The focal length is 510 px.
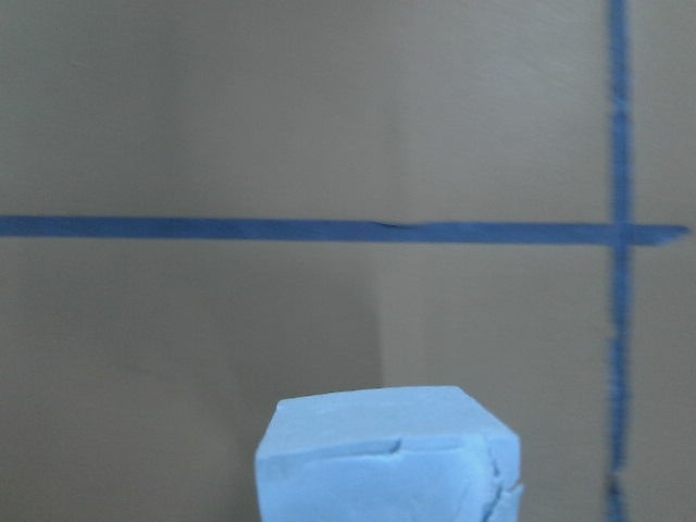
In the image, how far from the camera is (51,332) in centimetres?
22.0

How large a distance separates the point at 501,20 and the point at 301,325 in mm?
163

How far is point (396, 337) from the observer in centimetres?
21.7

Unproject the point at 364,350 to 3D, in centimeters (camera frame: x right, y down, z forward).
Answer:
(0.7, 3.7, 21.6)

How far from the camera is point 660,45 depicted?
0.226 m

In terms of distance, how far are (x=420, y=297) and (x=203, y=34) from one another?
15.2 centimetres

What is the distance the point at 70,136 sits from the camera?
0.738 feet

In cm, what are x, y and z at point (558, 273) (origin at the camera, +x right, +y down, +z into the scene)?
(9.1, 0.4, 21.9)

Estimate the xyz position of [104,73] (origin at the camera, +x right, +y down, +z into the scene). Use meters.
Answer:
(-0.109, -0.086, 0.227)

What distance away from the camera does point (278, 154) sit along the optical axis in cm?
22.3

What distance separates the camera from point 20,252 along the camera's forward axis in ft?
0.727

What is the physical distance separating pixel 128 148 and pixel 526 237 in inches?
7.07

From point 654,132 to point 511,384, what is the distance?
128 millimetres

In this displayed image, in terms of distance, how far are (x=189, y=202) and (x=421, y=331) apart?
0.115 meters

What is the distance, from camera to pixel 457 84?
0.739ft

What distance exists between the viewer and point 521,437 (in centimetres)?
21.7

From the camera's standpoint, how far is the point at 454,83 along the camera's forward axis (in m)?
0.225

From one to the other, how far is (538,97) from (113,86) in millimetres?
190
